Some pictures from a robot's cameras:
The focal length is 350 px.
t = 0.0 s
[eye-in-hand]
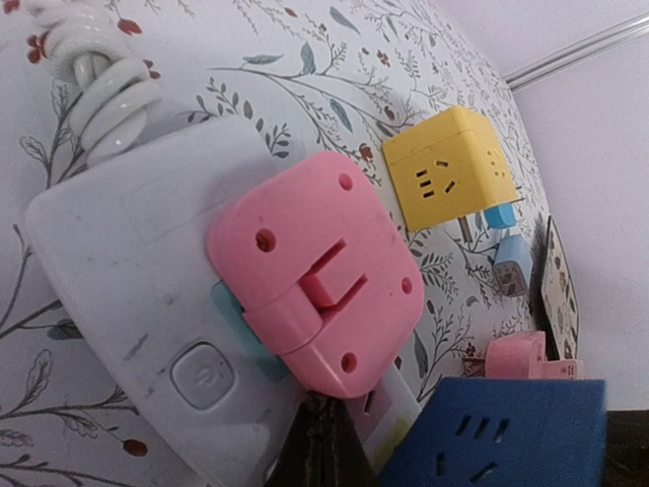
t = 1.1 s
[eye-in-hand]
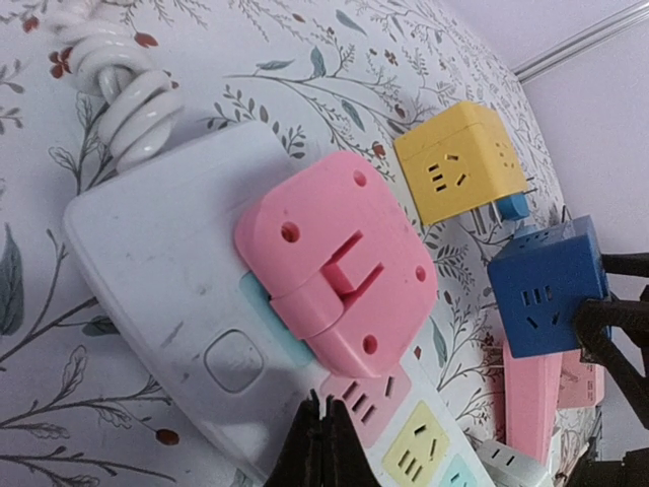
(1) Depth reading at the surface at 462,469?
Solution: 13.3 cm
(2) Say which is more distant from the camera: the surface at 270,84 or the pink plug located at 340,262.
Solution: the surface at 270,84
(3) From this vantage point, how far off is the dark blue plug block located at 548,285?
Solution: 14.5 cm
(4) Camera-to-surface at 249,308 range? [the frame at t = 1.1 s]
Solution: 9.5 cm
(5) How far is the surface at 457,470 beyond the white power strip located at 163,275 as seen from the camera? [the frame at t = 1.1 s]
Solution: 4.8 cm
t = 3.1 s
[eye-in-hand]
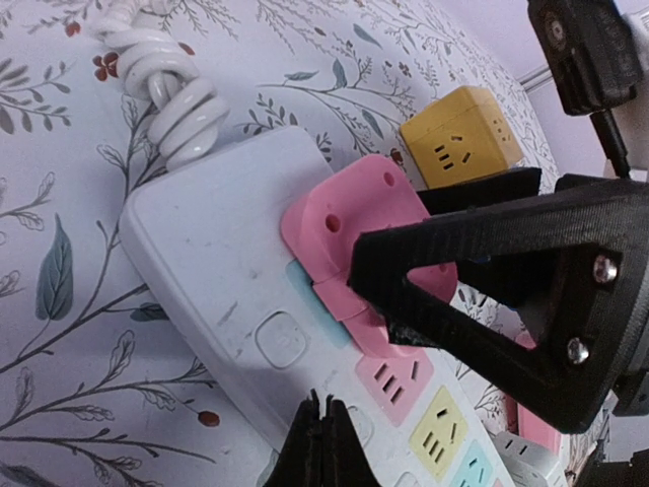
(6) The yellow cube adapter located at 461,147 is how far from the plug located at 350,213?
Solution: 12.6 cm
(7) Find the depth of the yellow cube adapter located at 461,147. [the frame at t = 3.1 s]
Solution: 19.5 cm
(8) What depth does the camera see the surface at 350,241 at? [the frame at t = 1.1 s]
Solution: 10.5 cm
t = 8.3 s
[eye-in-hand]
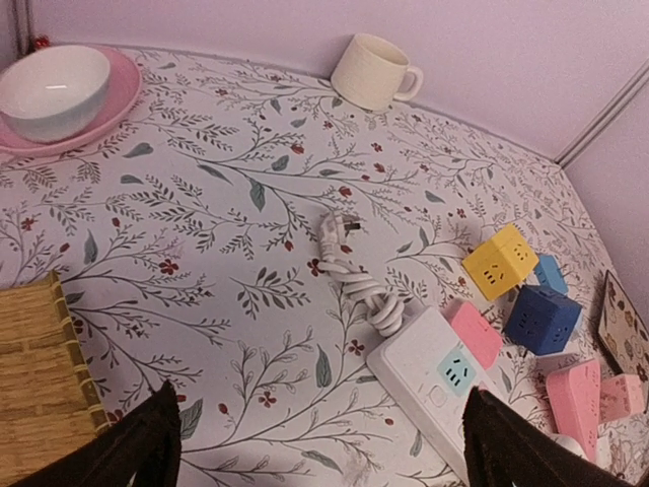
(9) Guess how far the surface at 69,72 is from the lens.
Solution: 25.7 cm
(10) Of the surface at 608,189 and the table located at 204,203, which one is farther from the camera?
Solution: the surface at 608,189
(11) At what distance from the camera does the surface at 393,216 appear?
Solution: 38.0 cm
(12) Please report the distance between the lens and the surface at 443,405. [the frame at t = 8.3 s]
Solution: 24.2 cm
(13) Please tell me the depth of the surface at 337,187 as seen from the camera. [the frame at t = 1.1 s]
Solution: 10.5 cm
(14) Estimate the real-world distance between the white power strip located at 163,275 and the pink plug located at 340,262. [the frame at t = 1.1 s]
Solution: 4.8 cm
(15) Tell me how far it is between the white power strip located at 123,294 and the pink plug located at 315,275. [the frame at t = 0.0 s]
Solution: 4.9 cm
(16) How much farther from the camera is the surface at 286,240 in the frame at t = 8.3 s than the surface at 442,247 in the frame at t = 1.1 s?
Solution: 9.3 cm
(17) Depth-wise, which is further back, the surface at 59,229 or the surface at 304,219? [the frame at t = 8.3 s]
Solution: the surface at 304,219
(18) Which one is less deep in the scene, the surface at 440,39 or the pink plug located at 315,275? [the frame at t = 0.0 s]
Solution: the pink plug located at 315,275
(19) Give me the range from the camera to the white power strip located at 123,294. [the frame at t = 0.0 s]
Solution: 7.1 cm
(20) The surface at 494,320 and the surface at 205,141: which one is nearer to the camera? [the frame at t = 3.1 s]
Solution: the surface at 205,141
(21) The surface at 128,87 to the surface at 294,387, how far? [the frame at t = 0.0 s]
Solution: 9.9 cm
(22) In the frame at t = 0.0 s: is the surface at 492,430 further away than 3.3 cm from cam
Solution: yes
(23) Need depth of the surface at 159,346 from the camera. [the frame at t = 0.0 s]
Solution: 7.4 cm
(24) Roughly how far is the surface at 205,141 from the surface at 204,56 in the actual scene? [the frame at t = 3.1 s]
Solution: 7.5 cm
